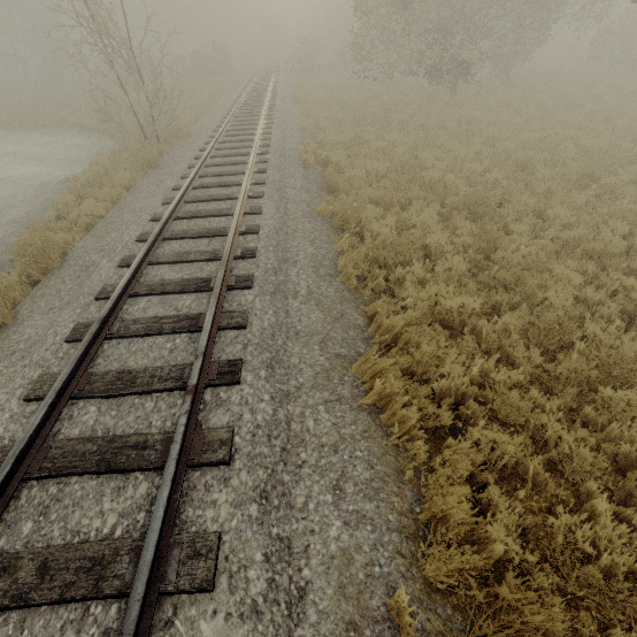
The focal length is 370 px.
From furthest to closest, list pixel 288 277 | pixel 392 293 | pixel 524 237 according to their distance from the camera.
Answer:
1. pixel 524 237
2. pixel 392 293
3. pixel 288 277

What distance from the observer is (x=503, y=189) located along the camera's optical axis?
981 centimetres

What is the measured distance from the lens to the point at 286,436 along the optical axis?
3.96 meters

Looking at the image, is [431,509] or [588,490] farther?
[588,490]

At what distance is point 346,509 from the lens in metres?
3.39

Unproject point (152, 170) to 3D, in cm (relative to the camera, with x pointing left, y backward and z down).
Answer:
(549, -1182, -491)

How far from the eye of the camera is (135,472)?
3562mm

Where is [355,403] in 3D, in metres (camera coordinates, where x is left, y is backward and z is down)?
(-0.43, -4.30, 0.96)

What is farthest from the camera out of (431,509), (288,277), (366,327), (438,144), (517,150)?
(438,144)

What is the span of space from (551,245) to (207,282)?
679 centimetres

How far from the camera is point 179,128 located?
1570 centimetres

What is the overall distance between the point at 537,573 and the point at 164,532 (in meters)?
3.12

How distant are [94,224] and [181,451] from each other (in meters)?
8.23

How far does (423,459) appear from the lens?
4.02m

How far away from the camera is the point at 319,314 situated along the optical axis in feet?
18.2

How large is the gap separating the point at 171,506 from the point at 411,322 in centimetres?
389

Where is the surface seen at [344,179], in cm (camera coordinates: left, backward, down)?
(-77, -1082, -418)

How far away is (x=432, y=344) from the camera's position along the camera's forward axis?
4.94 meters

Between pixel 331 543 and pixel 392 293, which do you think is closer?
pixel 331 543

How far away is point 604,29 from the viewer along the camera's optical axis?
27684mm
